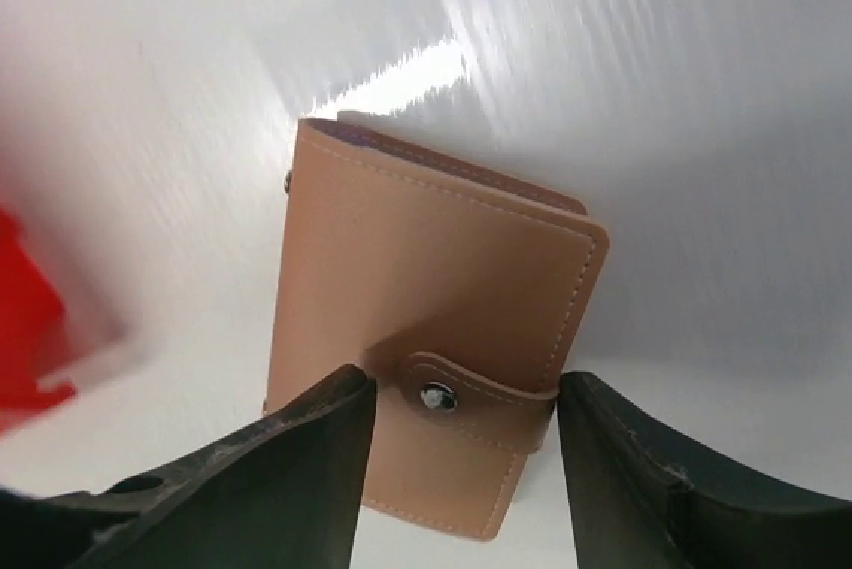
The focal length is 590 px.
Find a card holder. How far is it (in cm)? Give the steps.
Location: (439, 272)
Endpoints: (278, 288), (557, 381)
Apparent size = sqrt((557 - 278)**2 + (381 - 288)**2) = 294 px
Real size ~ 7.2 cm
Depth = focal length * real size / apparent size = 590 * 7.2 / 294 = 14.4 cm
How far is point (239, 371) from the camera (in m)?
0.200
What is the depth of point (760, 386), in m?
0.171
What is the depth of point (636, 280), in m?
0.165
